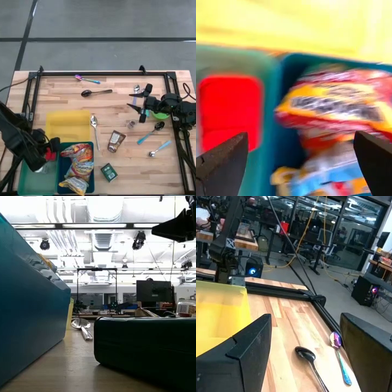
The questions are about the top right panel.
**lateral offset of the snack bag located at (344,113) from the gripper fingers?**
right 4.5 cm

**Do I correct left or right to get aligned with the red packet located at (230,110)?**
left

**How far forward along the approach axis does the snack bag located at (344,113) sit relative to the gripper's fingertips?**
approx. 6.6 cm

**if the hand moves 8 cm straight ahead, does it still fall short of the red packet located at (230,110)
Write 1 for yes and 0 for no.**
0

